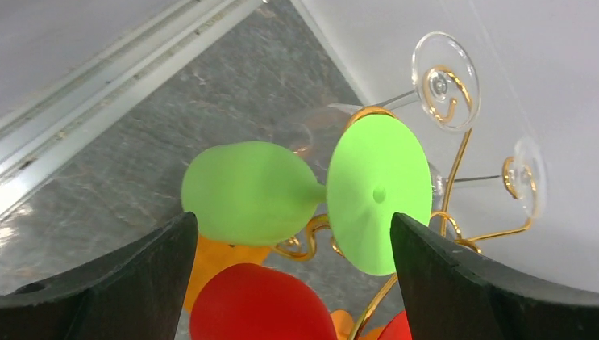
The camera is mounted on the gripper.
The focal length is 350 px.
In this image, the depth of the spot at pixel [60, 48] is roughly 349 mm.
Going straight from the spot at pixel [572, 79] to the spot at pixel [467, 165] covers 240 mm.
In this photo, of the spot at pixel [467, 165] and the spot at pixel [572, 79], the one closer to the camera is the spot at pixel [572, 79].
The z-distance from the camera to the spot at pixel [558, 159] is 579 mm.
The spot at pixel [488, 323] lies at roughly 73 mm from the camera.
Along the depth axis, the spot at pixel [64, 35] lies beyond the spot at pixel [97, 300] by 262 mm.
